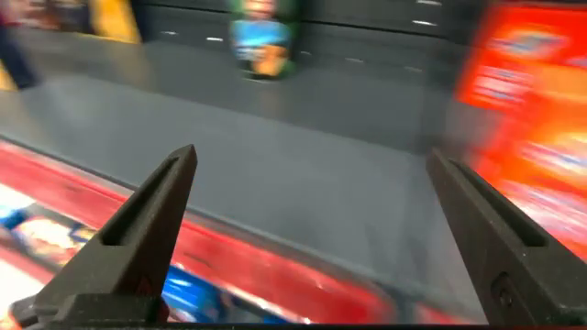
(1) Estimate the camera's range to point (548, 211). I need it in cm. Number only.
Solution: 21.9
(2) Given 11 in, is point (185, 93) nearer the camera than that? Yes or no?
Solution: no
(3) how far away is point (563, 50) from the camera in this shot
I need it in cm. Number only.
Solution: 30.7
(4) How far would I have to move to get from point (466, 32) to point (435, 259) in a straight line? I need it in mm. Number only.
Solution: 294
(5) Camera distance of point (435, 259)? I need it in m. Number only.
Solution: 0.207
